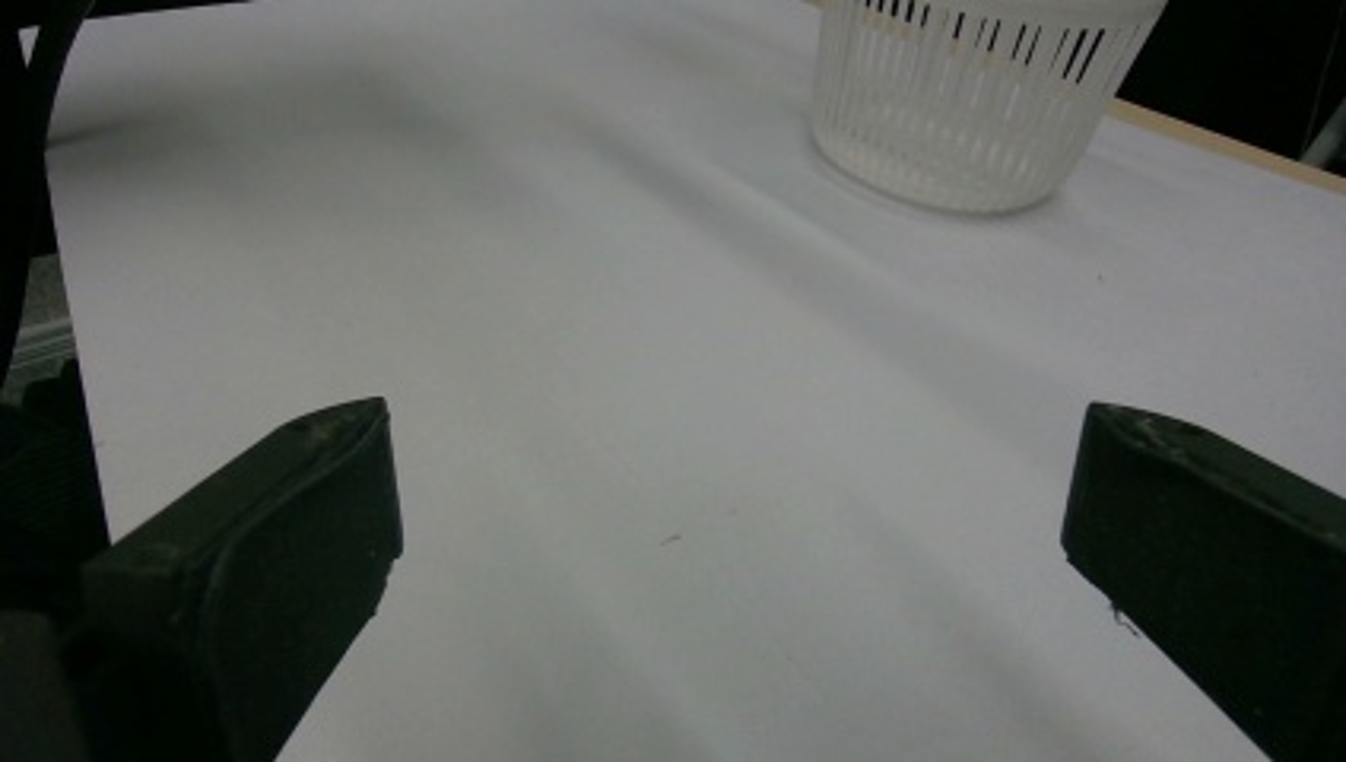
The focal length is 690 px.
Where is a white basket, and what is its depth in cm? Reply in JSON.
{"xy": [966, 87], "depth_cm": 27.7}
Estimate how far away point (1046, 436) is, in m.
0.215
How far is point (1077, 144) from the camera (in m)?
0.297
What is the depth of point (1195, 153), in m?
0.373
